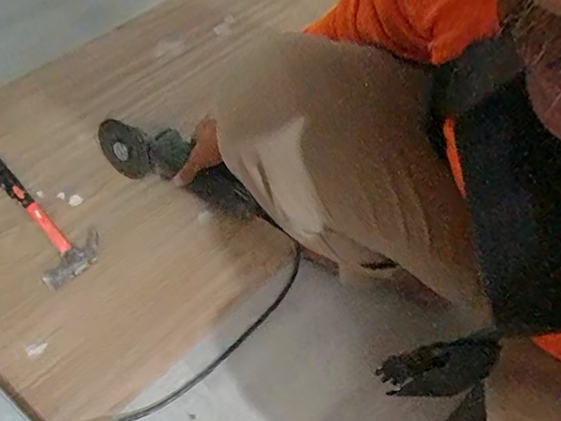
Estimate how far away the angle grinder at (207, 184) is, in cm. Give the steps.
Opposite edges: (103, 155), (273, 220)
Physical span ≈ 28.1 cm
Apparent span = √((273 - 103)² + (220 - 155)²) = 182 px
Focal length ≈ 480 px
Distance from the camera = focal length · physical span / apparent span = 480 · 28.1 / 182 = 74.1 cm
